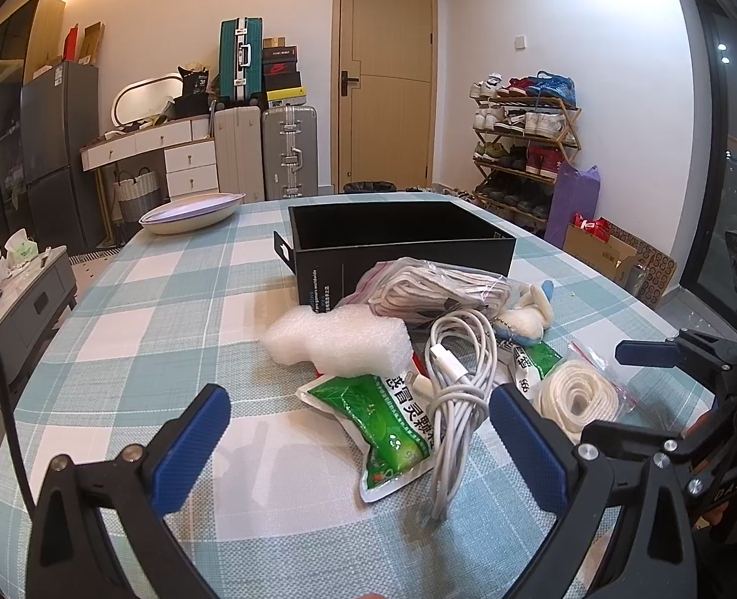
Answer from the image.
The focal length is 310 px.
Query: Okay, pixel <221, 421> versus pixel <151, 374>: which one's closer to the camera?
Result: pixel <221, 421>
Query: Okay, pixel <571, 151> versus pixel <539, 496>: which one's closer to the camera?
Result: pixel <539, 496>
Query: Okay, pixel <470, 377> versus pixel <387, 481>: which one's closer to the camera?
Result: pixel <387, 481>
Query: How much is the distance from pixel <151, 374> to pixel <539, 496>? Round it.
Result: 24 cm
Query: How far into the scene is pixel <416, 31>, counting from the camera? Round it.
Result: 187 cm
